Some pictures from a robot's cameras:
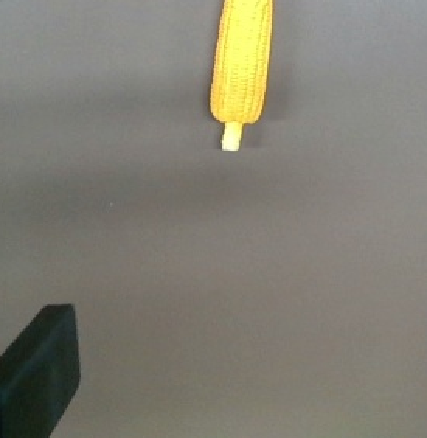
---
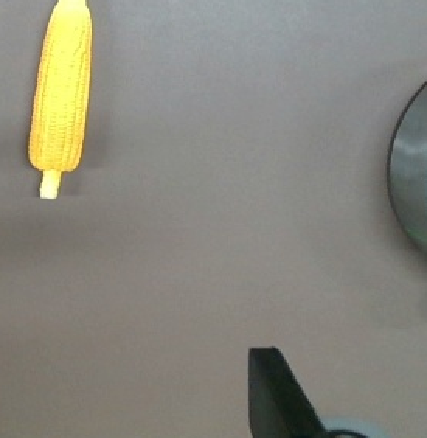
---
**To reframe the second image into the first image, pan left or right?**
Left

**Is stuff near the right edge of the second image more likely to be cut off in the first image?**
Yes

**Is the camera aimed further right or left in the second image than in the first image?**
Right

